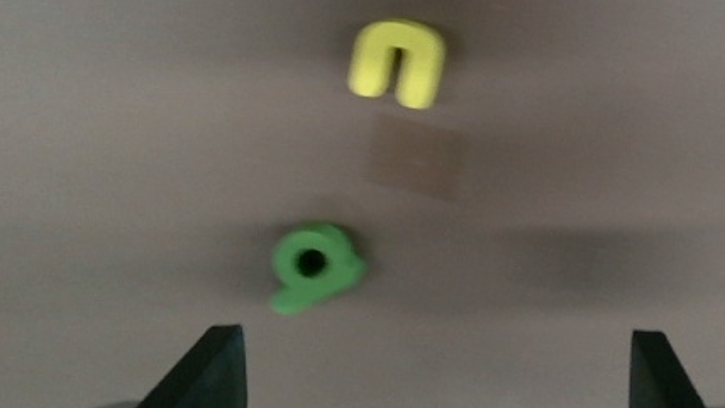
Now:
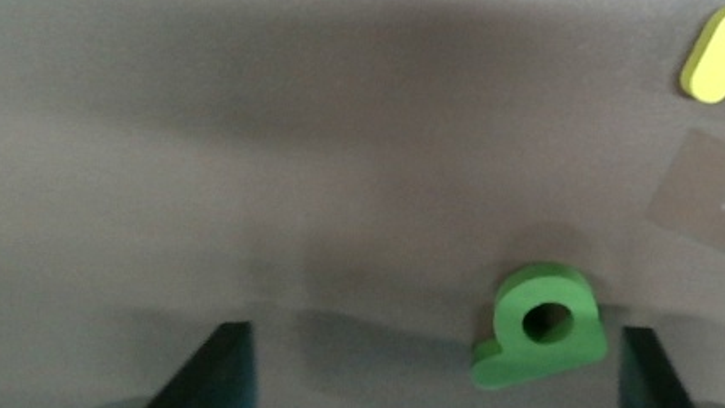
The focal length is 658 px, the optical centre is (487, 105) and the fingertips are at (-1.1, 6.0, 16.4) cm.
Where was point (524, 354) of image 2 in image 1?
[302, 287]
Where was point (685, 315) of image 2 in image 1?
[415, 243]
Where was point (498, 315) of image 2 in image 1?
[277, 264]
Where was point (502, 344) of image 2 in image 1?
[285, 282]
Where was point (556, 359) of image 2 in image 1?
[324, 287]
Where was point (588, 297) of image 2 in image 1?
[337, 241]
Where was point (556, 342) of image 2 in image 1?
[320, 276]
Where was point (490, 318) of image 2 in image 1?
[273, 266]
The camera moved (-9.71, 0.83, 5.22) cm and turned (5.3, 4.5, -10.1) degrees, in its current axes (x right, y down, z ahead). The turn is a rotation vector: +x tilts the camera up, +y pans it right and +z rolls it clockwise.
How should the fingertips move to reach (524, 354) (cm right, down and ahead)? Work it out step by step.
Match in image 1: (302, 287)
Lens distortion: small
With the camera's turn undone = (302, 287) rotated by (-5.3, -4.5, 10.1) degrees = (202, 318)
Disparity in x = 202 − 524 = -322 px
Pixels from centre = 202 − 487 = -285 px
Depth = (focal length × move right − pixels from centre × move ahead) / disparity = (658 × (-9.71) − (-285) × 5.22) / (-322) = (-6389.18 − (-1487.7)) / (-322) = -4901.48 / (-322) = 15.2 cm
Right of the camera = (x − centre x) × depth / focal length = (524 − 487) × 15.2 / 658 = 0.9 cm
Down from the camera = (y − centre y) × depth / focal length = (354 − 105) × 15.2 / 658 = 5.8 cm
From the fingertips = (right, down, depth) − fingertips = (0.9, 5.8, 15.2) − (-1.1, 6.0, 16.4) = (2.0, -0.2, -1.2) cm
Between the fingers? yes
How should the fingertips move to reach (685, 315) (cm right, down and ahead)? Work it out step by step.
Match in image 1: (415, 243)
Lens distortion: small
With the camera's turn undone = (415, 243) rotated by (-5.3, -4.5, 10.1) degrees = (330, 290)
Disparity in x = 330 − 685 = -355 px
Pixels from centre = 330 − 487 = -157 px
Depth = (focal length × move right − pixels from centre × move ahead) / disparity = (658 × (-9.71) − (-157) × 5.22) / (-355) = (-6389.18 − (-819.54)) / (-355) = -5569.64 / (-355) = 15.7 cm
Right of the camera = (x − centre x) × depth / focal length = (685 − 487) × 15.7 / 658 = 4.7 cm
Down from the camera = (y − centre y) × depth / focal length = (315 − 105) × 15.7 / 658 = 5.0 cm
From the fingertips = (right, down, depth) − fingertips = (4.7, 5.0, 15.7) − (-1.1, 6.0, 16.4) = (5.8, -1.0, -0.7) cm
Between the fingers? no
